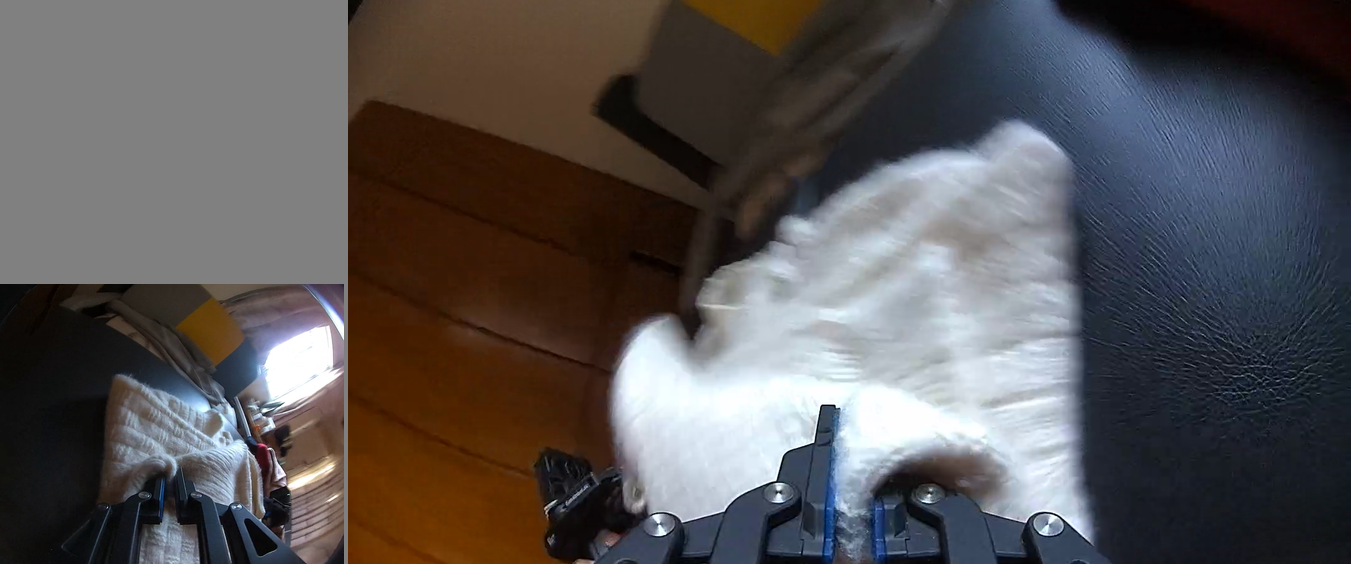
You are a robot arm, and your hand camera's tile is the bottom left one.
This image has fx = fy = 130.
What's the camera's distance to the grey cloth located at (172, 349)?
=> Roughly 53.1 centimetres.
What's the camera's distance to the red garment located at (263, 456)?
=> Roughly 47.2 centimetres.
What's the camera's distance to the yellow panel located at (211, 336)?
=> Roughly 63.9 centimetres.
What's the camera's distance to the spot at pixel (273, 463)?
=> Roughly 47.3 centimetres.
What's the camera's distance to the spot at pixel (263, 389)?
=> Roughly 123.8 centimetres.
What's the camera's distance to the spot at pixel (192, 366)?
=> Roughly 61.0 centimetres.
